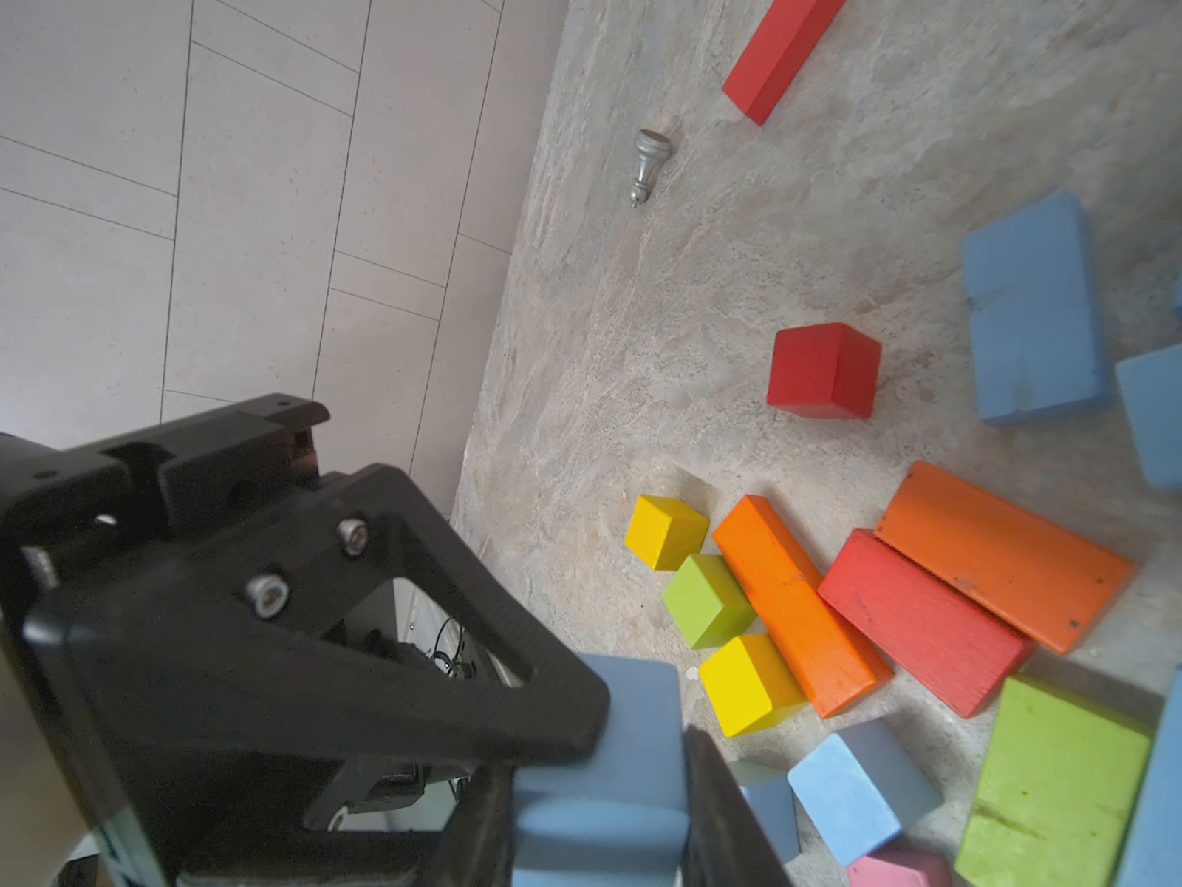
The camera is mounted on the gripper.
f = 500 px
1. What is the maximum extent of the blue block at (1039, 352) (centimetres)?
6.2 cm
